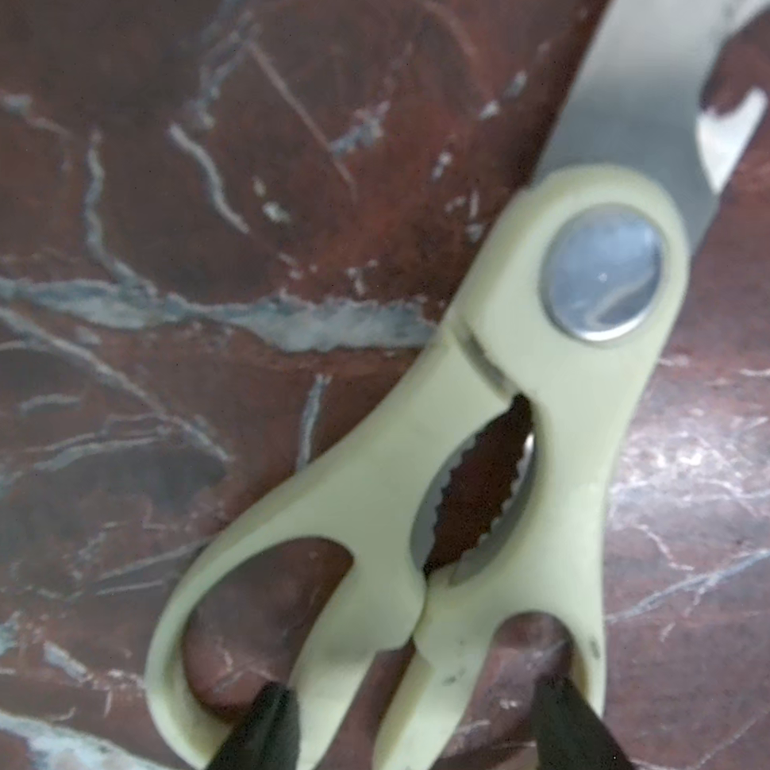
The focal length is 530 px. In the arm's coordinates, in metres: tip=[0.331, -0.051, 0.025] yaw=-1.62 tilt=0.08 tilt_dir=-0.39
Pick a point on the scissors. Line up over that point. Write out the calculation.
Scissors: at (567, 302)
Going straight down, the gripper lands at: (416, 698)
Gap right in the image ≈ 0.019 m
Gap up in the image ≈ 0.067 m
Image right, in the arm's axes = (cos(yaw), sin(yaw)) = (cos(-1.62), sin(-1.62)) = (-0.049, -0.999)
Image up, in the arm's axes = (-sin(yaw), cos(yaw)) = (0.999, -0.049)
Move = gap right · image right + gap up · image up = 0.019 · (-0.049, -0.999) + 0.067 · (0.999, -0.049) = (0.066, -0.022) m
New position = tip + move = (0.331, -0.051) + (0.066, -0.022) = (0.397, -0.073) m
Distance to move = √(0.066² + (-0.022)²) = 0.070 m
Lined up before the move (within 0.02 m)? 0.070 ≥ 0.02, so no
